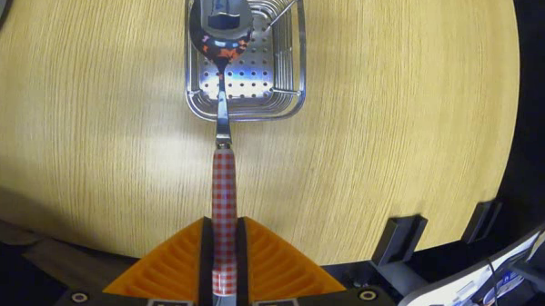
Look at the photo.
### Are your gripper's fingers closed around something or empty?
They are closed around the checkered handle of a utensil.

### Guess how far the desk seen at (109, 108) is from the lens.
10.3 inches

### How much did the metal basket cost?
I can't tell what the basket cost from a photo.

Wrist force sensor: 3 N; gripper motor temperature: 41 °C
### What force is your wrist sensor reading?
My wrist force sensor is reading 3 N.

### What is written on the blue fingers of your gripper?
The fingers are orange, not blue, and I can't see any writing on them.

